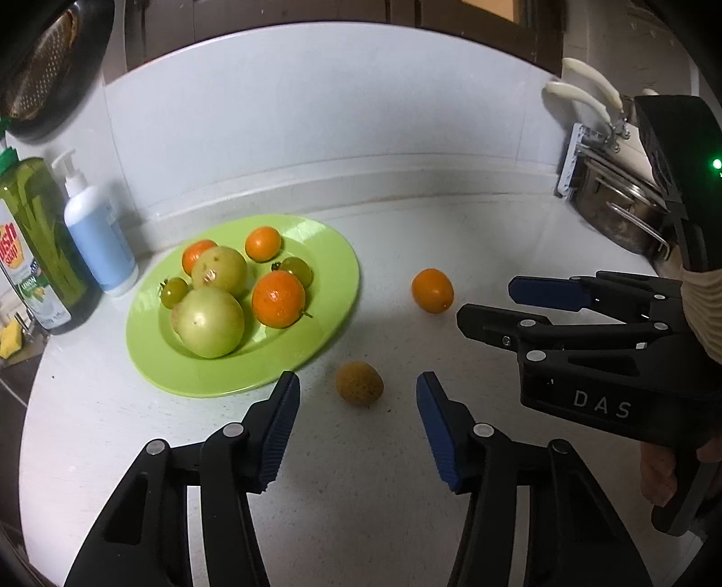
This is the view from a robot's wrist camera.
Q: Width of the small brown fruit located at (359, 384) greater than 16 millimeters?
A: yes
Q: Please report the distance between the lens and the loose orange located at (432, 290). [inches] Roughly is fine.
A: It's 8 inches away.
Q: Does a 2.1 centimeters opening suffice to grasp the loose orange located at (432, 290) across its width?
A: no
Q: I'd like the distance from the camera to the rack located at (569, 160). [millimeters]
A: Roughly 349 millimeters.
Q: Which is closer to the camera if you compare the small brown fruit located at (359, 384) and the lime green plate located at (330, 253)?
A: The nearer one is the small brown fruit.
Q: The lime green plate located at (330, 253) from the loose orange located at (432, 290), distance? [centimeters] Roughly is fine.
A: It's about 10 centimeters.
